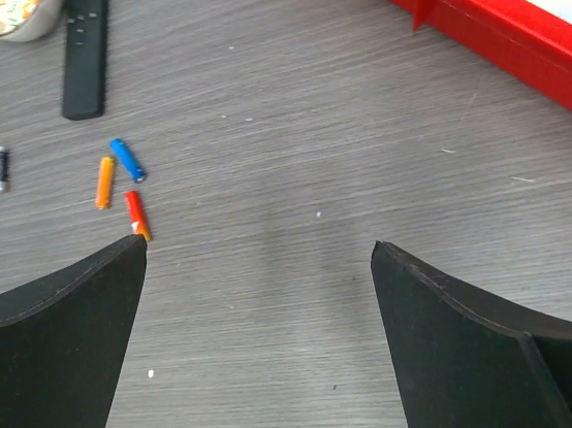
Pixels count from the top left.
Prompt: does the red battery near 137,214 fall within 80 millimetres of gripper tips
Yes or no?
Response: No.

